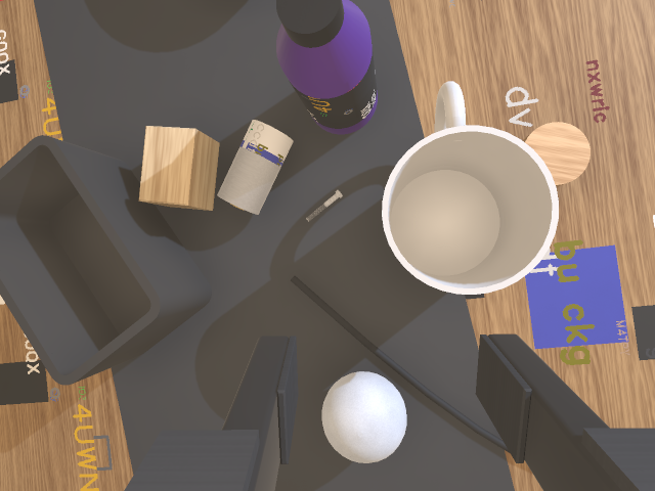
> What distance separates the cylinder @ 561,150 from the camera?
About 10.2 inches
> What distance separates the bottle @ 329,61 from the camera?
About 8.1 inches
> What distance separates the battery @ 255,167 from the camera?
About 11.1 inches
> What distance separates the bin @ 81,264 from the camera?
About 13.3 inches
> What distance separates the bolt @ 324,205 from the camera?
About 11.9 inches
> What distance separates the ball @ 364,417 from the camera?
About 9.7 inches
